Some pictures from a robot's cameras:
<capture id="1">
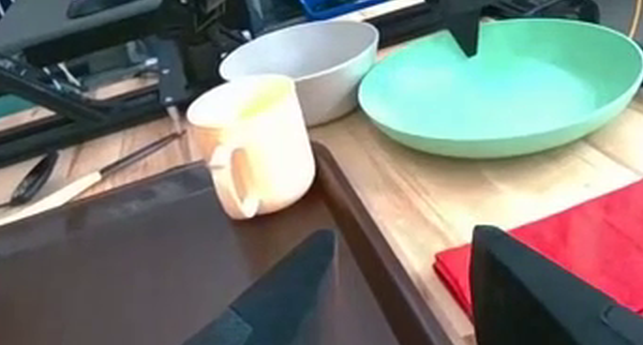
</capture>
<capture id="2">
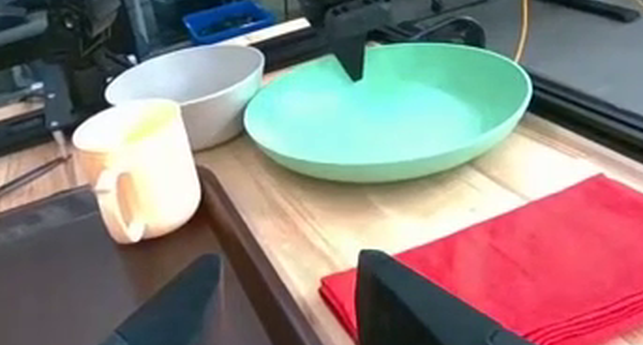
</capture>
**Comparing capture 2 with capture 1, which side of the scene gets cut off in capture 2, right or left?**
left

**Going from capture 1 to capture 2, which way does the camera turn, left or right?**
right

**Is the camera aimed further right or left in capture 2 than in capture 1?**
right

